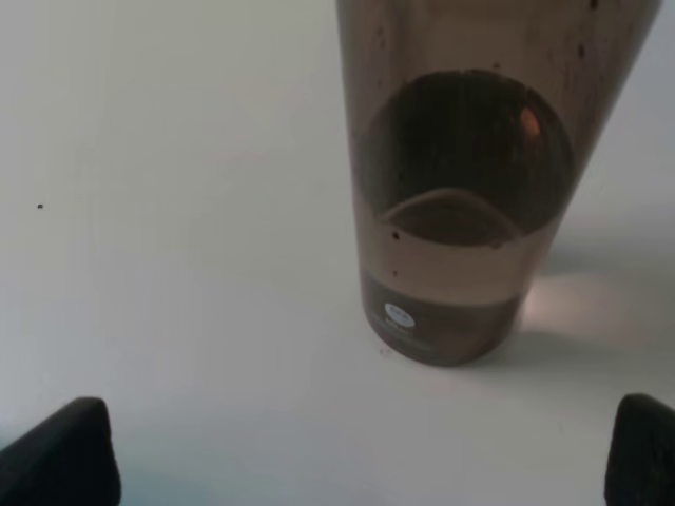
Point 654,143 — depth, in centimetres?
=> About 28.7 centimetres
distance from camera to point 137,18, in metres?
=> About 0.341 metres
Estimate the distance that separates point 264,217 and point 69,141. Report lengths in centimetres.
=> About 10.3 centimetres
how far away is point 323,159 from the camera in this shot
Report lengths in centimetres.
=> About 29.2 centimetres
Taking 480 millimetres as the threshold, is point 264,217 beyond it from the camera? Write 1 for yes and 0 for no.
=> 0
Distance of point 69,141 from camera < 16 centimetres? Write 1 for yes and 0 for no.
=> 0
